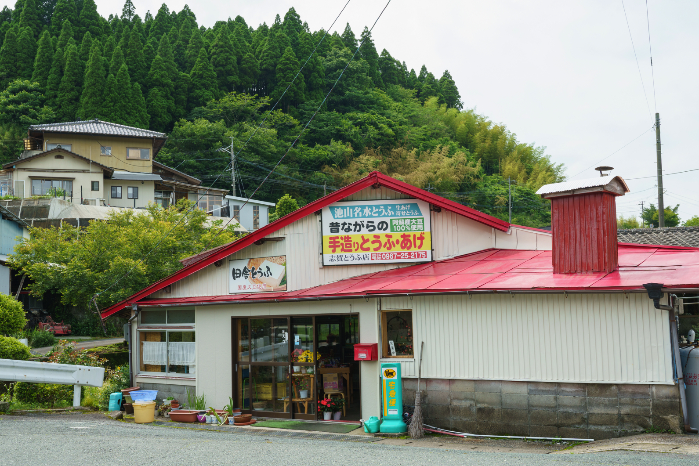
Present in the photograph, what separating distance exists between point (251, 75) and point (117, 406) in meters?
48.8

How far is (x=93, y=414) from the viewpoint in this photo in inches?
458

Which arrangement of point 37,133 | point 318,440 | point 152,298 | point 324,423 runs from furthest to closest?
point 37,133 → point 152,298 → point 324,423 → point 318,440

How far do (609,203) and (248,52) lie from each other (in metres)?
53.1

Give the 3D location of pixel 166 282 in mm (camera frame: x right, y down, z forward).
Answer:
(-4301, 1160, 13418)

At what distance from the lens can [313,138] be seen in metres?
53.0

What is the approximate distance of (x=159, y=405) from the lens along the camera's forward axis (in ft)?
43.2

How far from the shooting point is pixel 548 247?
40.5 feet

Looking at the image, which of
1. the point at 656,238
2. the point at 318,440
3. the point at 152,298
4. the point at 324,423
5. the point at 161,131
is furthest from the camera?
the point at 161,131

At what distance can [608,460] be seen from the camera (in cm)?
694

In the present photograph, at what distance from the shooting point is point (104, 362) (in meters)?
16.7

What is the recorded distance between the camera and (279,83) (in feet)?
184

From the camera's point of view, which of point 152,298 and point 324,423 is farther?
point 152,298

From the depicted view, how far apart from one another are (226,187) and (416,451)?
45.2m

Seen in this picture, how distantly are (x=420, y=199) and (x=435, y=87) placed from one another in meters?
58.6

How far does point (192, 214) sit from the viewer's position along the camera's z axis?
27.4 metres

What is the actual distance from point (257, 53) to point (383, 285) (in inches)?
2085

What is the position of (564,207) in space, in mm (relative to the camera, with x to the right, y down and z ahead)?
(3954, -458, 10510)

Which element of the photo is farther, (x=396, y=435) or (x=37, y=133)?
(x=37, y=133)

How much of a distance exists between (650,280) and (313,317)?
20.3 ft

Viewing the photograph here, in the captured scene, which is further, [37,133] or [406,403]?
[37,133]

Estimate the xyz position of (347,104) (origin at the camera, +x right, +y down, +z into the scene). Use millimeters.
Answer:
(-215, -12588, 56541)

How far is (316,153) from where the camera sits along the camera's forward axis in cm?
5002
